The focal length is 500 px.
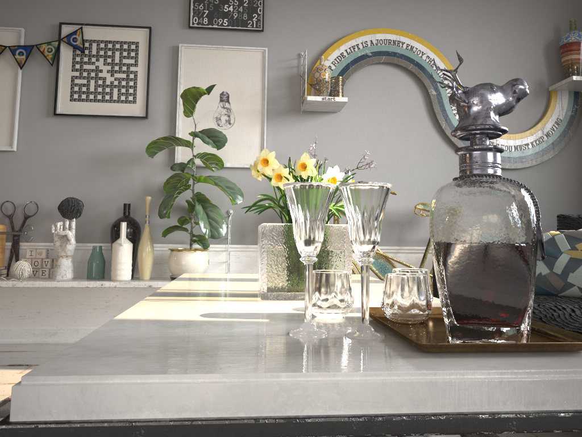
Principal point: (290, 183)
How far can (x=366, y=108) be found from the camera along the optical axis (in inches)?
133

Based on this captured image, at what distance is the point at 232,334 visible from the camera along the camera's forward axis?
75cm

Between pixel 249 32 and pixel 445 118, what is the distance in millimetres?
1438

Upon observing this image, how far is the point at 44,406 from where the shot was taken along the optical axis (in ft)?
1.66

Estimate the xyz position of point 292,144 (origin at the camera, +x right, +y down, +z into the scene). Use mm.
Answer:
(13, -259, 3314)

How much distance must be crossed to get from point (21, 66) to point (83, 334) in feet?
5.61

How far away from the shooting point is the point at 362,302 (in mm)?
750

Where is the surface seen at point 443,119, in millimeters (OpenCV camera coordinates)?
(1025, -437, 3392)

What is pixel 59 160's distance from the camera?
10.4ft

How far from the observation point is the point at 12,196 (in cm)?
312

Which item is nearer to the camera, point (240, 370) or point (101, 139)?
point (240, 370)

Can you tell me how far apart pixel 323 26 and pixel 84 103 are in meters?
1.65

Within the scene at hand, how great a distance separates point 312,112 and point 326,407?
9.53ft

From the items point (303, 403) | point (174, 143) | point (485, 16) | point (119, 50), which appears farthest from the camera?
point (485, 16)

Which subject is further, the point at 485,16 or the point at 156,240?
the point at 485,16

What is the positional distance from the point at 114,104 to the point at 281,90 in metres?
1.07

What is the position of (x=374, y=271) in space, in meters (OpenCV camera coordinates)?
(0.51, 0.53, 3.07)

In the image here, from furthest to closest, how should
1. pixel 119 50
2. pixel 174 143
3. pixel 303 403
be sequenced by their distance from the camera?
pixel 119 50, pixel 174 143, pixel 303 403

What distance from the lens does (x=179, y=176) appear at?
3102 mm

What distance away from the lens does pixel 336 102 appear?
3123 millimetres

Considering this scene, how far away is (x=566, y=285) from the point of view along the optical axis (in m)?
2.10

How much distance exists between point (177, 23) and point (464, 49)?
1.97 m

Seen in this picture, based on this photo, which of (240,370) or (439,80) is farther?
(439,80)
